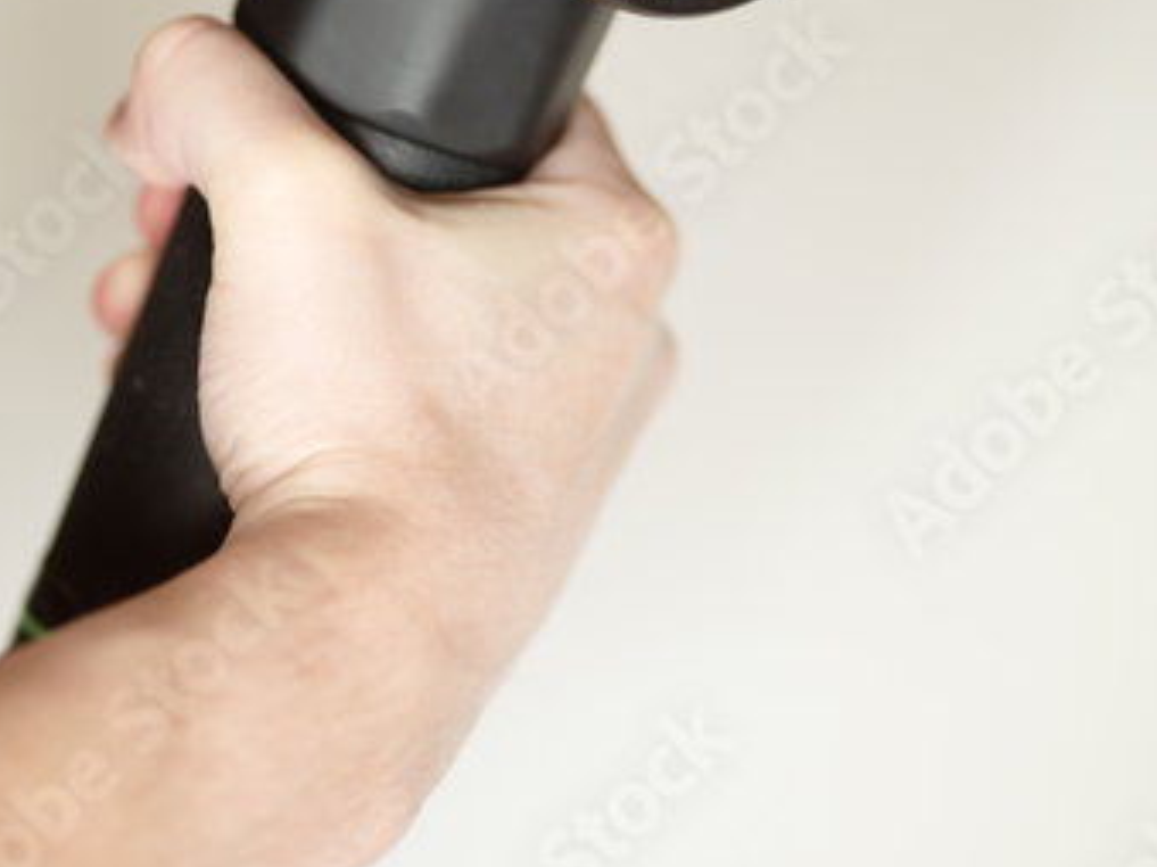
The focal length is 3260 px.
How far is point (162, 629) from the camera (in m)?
0.493
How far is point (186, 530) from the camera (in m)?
0.542
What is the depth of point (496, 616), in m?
0.529
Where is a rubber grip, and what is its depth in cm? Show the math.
Pixel: (141, 455)
Endpoints: (100, 609), (203, 199)
Size in pixels = √((203 - 100)² + (609 - 199)²) = 423 px
Physical size ≈ 7.1 cm
Distance from the camera = focal length × physical size / size in pixels = 3260 × 7.1 / 423 = 54.7 cm
